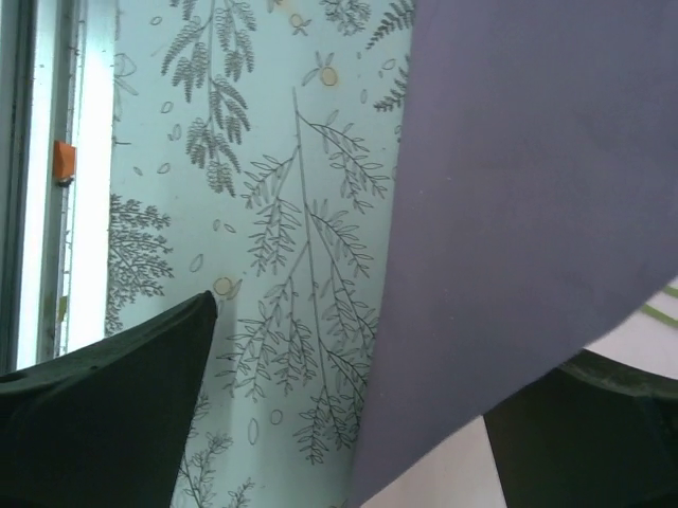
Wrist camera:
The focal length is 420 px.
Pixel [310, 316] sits 0.189 meters from the camera.
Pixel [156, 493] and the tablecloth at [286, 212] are 0.115 meters apart.
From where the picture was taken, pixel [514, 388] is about 0.104 meters away.
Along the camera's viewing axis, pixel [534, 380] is 0.093 meters out.
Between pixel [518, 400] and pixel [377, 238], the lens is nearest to pixel [518, 400].
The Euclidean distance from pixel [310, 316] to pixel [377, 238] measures 0.049 meters.
